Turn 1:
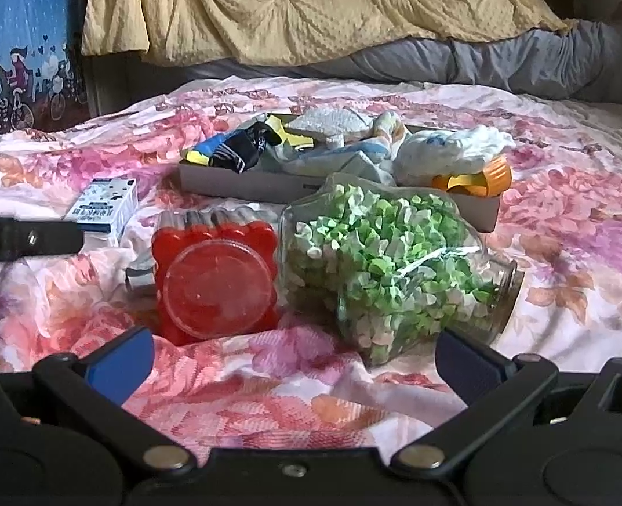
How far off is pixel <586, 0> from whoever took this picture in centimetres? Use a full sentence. In this image, the depth of pixel <586, 0> is roughly 128.8 cm.
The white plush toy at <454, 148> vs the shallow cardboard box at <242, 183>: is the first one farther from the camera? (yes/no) no
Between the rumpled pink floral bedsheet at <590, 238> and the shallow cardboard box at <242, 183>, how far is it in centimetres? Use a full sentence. A straight line from the shallow cardboard box at <242, 183> to the rumpled pink floral bedsheet at <590, 238> would be 36.0 cm long.
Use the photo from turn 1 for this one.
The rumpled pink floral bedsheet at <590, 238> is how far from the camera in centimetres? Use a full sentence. The camera sees the rumpled pink floral bedsheet at <590, 238> at a depth of 37.4 cm.
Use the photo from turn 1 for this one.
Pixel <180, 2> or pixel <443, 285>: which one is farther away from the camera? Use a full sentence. Of pixel <180, 2> and pixel <443, 285>, the camera is farther from pixel <180, 2>.
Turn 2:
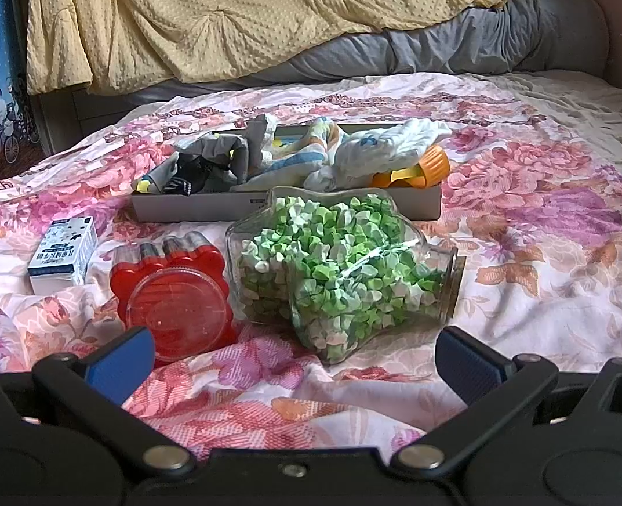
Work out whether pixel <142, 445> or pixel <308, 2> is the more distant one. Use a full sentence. Of pixel <142, 445> and pixel <308, 2>, the one sitting further away is pixel <308, 2>.
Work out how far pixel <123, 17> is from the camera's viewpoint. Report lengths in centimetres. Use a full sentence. From the lens, pixel <123, 17> is about 112.2 cm away.
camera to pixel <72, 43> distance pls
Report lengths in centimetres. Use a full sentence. Pixel <72, 43> lies at roughly 106.7 cm from the camera.
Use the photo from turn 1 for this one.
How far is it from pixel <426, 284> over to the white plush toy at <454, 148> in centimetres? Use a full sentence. The segment joining pixel <426, 284> and the white plush toy at <454, 148> has a length of 15.8 cm.
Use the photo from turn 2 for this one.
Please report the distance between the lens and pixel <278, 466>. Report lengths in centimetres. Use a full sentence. From where the picture was taken, pixel <278, 466> is about 6.1 cm away.
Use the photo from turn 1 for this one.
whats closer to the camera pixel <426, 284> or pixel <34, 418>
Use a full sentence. Between pixel <426, 284> and pixel <34, 418>, the lens is nearest to pixel <34, 418>.
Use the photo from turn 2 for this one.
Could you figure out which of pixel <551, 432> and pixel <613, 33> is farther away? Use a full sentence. Comparing pixel <551, 432> with pixel <613, 33>, the object at greater depth is pixel <613, 33>.
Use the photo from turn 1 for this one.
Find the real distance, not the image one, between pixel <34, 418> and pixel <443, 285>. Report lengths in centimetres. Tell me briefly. Straight-line distance, pixel <34, 418> to pixel <443, 285>: 19.4 cm.
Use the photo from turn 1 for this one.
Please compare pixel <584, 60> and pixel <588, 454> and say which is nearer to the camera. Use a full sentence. Between pixel <584, 60> and pixel <588, 454>, the one closer to the camera is pixel <588, 454>.
